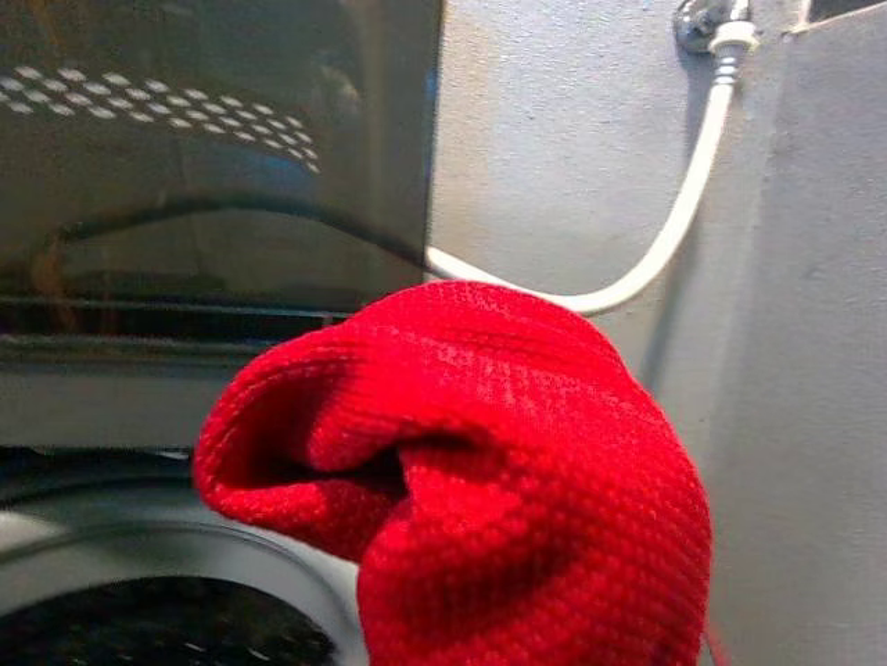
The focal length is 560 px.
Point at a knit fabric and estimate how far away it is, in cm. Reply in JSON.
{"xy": [458, 440], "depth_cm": 6.0}
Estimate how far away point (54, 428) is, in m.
0.342
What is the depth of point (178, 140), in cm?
34.2
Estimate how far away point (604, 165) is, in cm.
53.0
